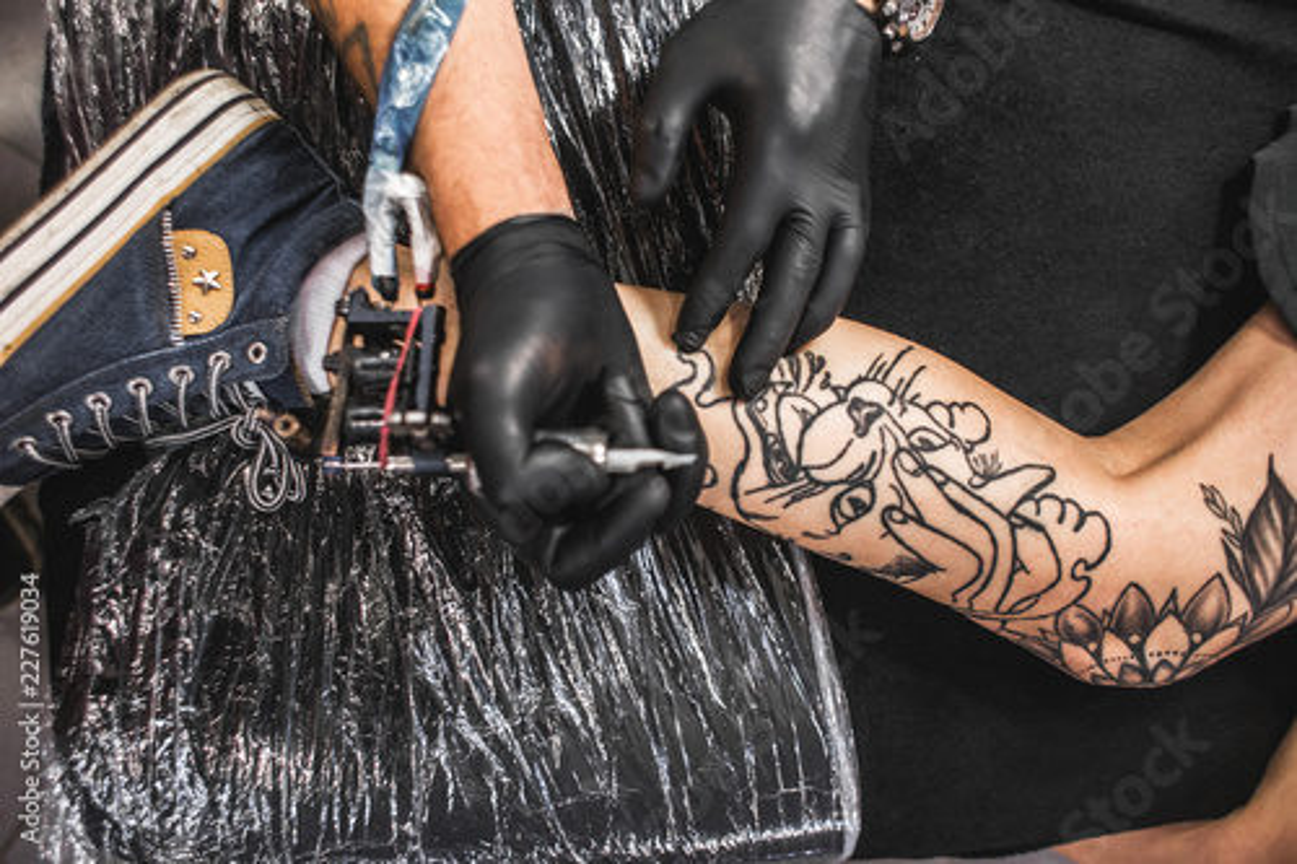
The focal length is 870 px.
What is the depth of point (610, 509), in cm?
38.3
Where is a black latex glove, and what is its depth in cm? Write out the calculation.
Pixel: (553, 387)
Opposite edges: (507, 221), (610, 566)
Apparent span = √((610 - 507)² + (566 - 221)²) = 360 px
True span ≈ 16.3 cm
Depth = focal length × true span / apparent span = 870 × 16.3 / 360 = 39.4 cm
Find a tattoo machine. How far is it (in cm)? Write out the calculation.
Pixel: (413, 411)
Opposite edges: (328, 367), (691, 463)
Apparent span = √((691 - 328)² + (463 - 367)²) = 375 px
True span ≈ 16.1 cm
Depth = focal length × true span / apparent span = 870 × 16.1 / 375 = 37.4 cm
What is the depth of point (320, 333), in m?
0.484
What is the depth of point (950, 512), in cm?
47.1
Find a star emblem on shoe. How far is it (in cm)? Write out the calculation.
Pixel: (201, 278)
Opposite edges: (195, 229), (203, 333)
Apparent span = √((203 - 195)² + (333 - 229)²) = 104 px
True span ≈ 5.6 cm
Depth = focal length × true span / apparent span = 870 × 5.6 / 104 = 46.8 cm
